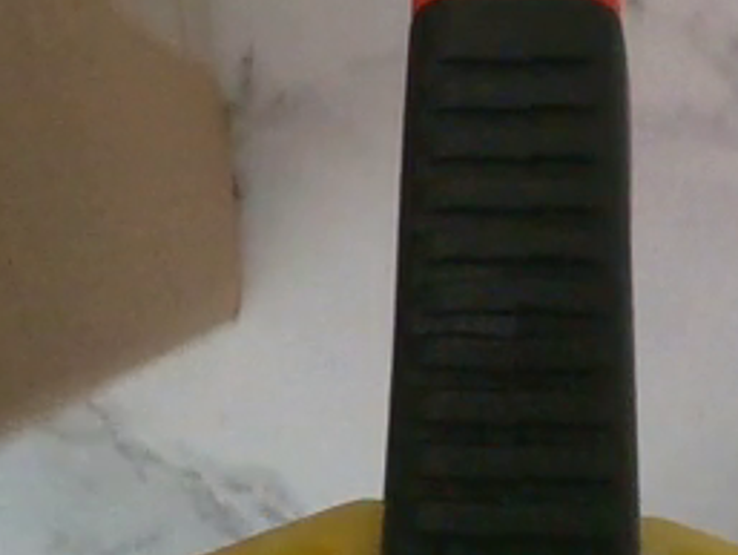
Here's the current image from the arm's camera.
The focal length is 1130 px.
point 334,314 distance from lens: 22.8 centimetres
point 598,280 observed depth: 6.8 centimetres
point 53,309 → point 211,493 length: 12.8 centimetres
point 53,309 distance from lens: 11.0 centimetres
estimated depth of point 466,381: 6.7 centimetres
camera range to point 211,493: 23.2 centimetres
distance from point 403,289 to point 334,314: 15.8 centimetres
